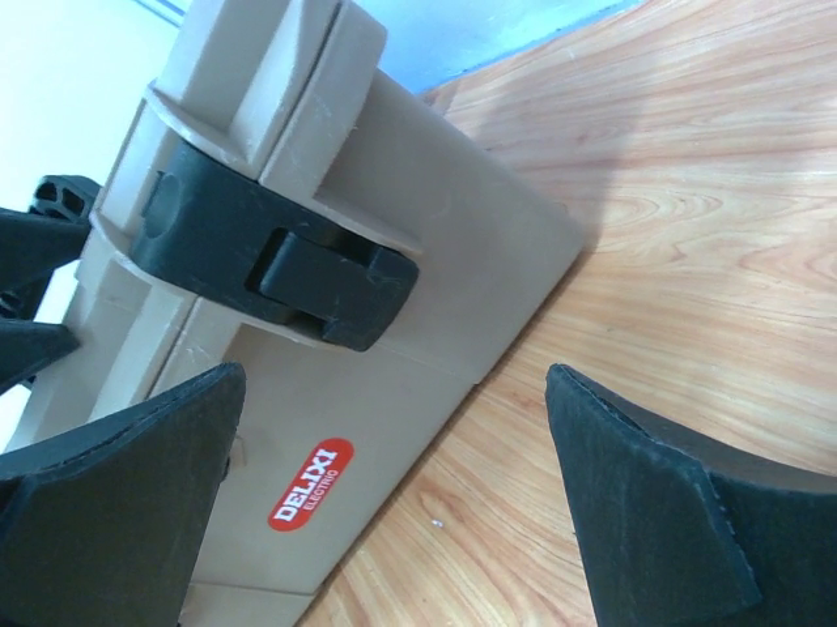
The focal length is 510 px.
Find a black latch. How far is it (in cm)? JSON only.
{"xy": [219, 235], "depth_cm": 18.5}
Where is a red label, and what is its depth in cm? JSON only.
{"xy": [330, 457], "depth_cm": 29.5}
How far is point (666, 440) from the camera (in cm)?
8.8
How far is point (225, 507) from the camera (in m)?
0.288
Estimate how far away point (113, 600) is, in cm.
8.7
